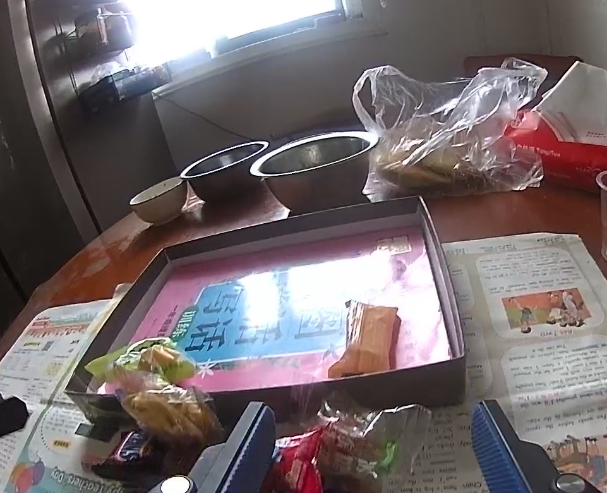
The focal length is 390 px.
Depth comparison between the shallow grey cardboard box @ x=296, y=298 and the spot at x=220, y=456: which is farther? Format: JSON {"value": "shallow grey cardboard box @ x=296, y=298"}
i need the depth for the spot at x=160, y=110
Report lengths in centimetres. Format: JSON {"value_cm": 144.1}
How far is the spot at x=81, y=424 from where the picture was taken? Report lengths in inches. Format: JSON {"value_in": 10.9}
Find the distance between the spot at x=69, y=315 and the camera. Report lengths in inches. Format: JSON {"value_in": 18.6}
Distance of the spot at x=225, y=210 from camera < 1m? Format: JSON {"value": true}
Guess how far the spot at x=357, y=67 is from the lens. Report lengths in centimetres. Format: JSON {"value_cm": 130.3}
